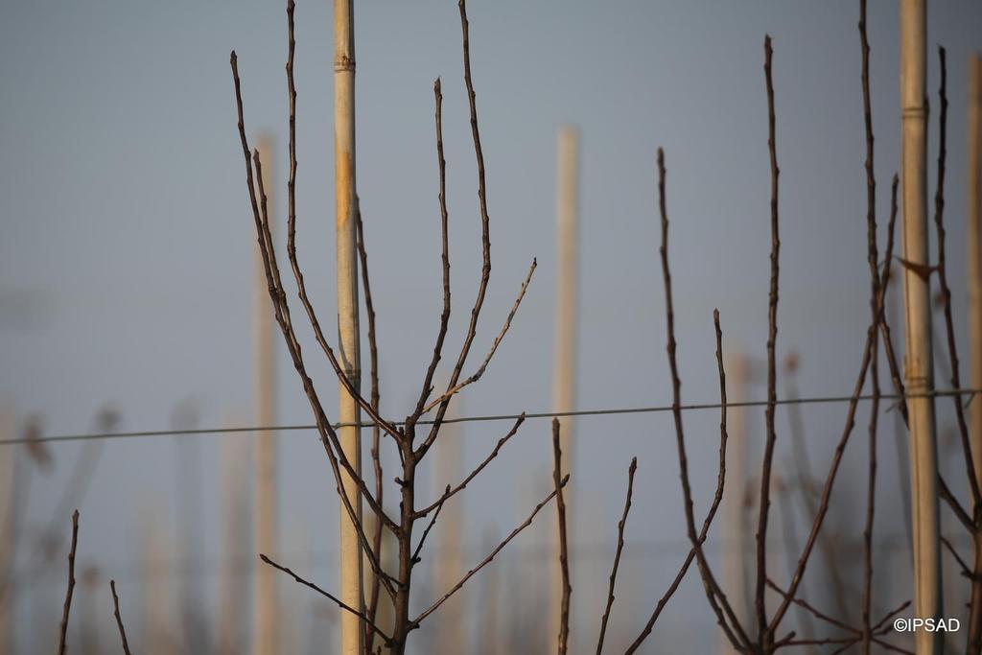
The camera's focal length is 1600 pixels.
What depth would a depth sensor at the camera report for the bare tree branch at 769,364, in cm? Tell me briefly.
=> Close to 142cm.
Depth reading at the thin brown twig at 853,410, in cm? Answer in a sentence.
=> I'd say 144cm.
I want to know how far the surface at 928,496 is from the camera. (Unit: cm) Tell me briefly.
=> Close to 158cm.
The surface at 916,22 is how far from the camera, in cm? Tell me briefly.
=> 164cm.
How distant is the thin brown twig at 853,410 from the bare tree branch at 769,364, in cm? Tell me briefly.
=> Just about 9cm.
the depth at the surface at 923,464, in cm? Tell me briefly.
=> Somewhere near 158cm.
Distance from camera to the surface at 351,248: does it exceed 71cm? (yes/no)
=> yes
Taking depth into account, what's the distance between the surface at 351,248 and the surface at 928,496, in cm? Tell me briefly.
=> approx 62cm
